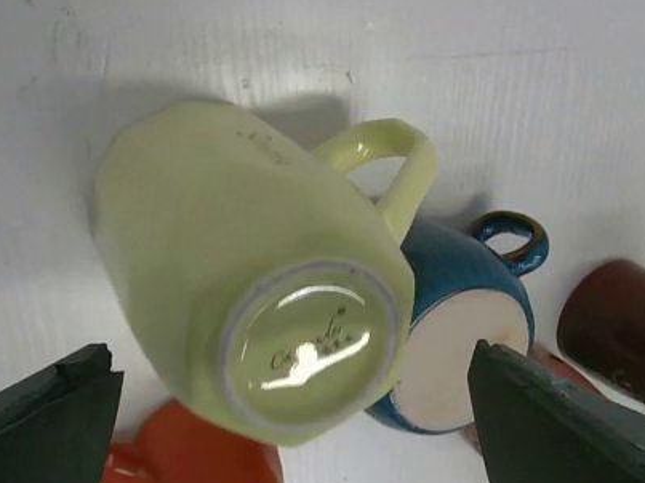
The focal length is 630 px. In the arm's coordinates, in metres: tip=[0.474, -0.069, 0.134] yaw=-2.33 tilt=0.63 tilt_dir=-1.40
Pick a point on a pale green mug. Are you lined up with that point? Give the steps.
Pale green mug: at (250, 259)
Spot straight below the gripper: (291, 352)
Error right in the image: about -0.009 m
Error up in the image: about 0.025 m
Image right, in the arm's axes = (cos(yaw), sin(yaw)) = (cos(-2.33), sin(-2.33)) = (-0.688, -0.725)
Image up, in the arm's axes = (-sin(yaw), cos(yaw)) = (0.725, -0.688)
Move = error right * image right + error up * image up = -0.009 * (-0.688, -0.725) + 0.025 * (0.725, -0.688) = (0.024, -0.011) m
Target = tip + move = (0.474, -0.069) + (0.024, -0.011) = (0.498, -0.080) m
Distance to move = sqrt(0.024^2 + (-0.011)^2) = 0.026 m
Lined up (within 0.02 m)? 0.026 >= 0.02, so no
